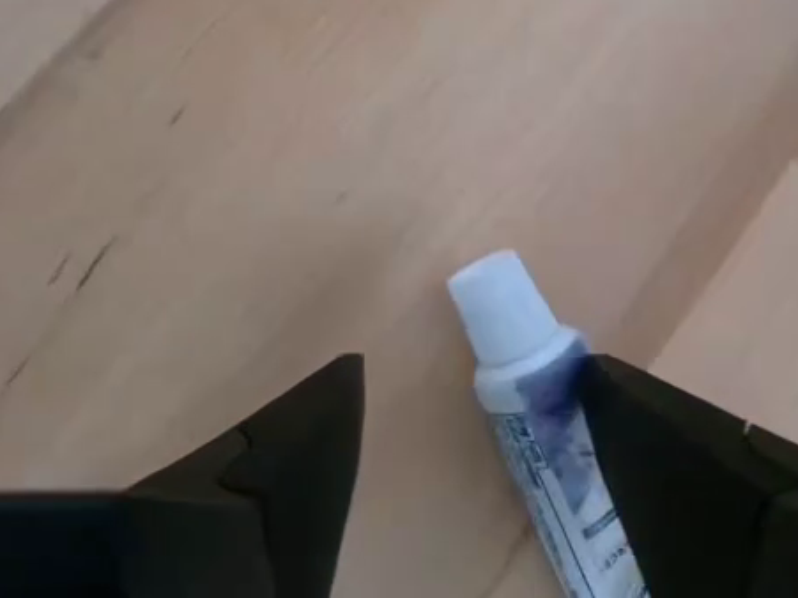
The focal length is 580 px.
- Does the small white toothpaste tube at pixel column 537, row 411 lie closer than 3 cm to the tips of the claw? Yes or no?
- Yes.
